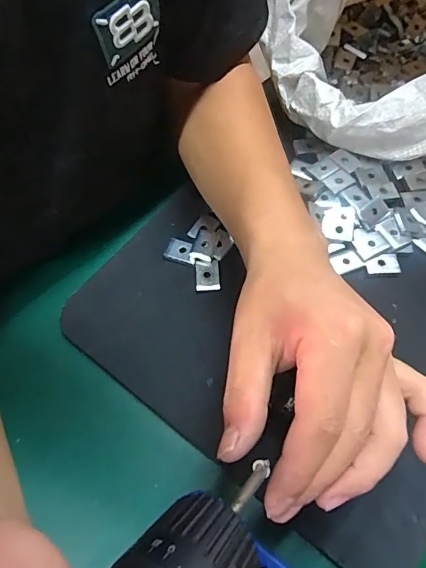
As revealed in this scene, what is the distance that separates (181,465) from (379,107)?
338 millimetres

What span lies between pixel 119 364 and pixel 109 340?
0.069 ft

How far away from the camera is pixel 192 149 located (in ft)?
1.097

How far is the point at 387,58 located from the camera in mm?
487

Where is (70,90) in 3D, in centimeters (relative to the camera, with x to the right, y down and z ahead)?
(-7.9, -10.8, 23.4)

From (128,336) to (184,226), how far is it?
0.112 m

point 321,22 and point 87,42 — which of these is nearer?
point 87,42

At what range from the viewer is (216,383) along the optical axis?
1.042ft

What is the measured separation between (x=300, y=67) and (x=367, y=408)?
0.325 m

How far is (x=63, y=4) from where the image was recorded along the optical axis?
0.662 ft

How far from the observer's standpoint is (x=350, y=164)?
0.407 meters

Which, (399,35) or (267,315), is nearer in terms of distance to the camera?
(267,315)

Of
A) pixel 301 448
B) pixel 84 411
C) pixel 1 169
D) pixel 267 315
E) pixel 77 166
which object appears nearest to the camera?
pixel 301 448

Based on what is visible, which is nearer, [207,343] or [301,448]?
[301,448]

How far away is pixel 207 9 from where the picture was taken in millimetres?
275

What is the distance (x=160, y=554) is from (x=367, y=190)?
1.168 feet

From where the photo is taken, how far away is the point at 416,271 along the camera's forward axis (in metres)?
0.359

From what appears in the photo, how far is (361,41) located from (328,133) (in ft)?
0.564

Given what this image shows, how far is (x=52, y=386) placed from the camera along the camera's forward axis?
31.2cm

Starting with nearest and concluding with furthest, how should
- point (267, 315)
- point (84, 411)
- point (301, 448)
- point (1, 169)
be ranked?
1. point (301, 448)
2. point (267, 315)
3. point (1, 169)
4. point (84, 411)

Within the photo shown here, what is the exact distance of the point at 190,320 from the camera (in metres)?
0.342

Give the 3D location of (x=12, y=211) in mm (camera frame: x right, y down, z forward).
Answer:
(-129, -47, 273)

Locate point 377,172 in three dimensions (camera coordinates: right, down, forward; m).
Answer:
(0.155, -0.105, 0.403)
